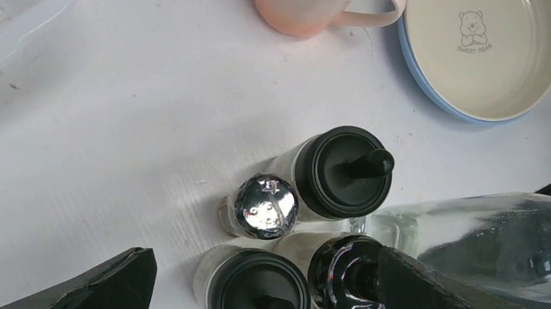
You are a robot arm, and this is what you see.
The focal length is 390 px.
Question: what sideways move puts the gripper in line with the cup near (x=298, y=11)?
Answer: 2.5 centimetres right, roughly.

Question: Is the black-lidded jar near (x=335, y=168) less than 9 centimetres from the gripper's fingertips? (yes/no)
Answer: no

Question: Does the shiny-lidded jar near (x=335, y=258) lie closer than 5.1 centimetres to the tips of the claw? (yes/no)
Answer: no

Question: How much approach distance remains between the fingertips and the cup near (x=298, y=11)?
Answer: Around 24.8 centimetres forward.

